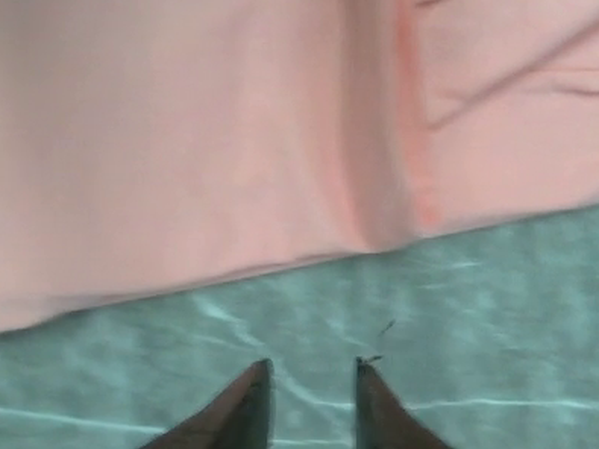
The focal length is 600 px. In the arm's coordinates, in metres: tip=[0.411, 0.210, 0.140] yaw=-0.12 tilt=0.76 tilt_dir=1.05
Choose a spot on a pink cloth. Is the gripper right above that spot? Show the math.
Pink cloth: at (119, 120)
Spot straight below the gripper: (225, 295)
Offset right in the picture ≈ -0.041 m
Offset up in the picture ≈ 0.074 m
Picture right, in the arm's axes = (cos(yaw), sin(yaw)) = (cos(-0.12), sin(-0.12)) = (0.993, -0.120)
Picture up, in the arm's axes = (-sin(yaw), cos(yaw)) = (0.120, 0.993)
Move = offset right * picture right + offset up * picture up = -0.041 * (0.993, -0.120) + 0.074 * (0.120, 0.993) = (-0.032, 0.078) m
Target = tip + move = (0.411, 0.210) + (-0.032, 0.078) = (0.379, 0.288) m
Length of the move = sqrt((-0.032)^2 + 0.078^2) = 0.084 m
Lined up (within 0.02 m)? 0.084 >= 0.02, so no
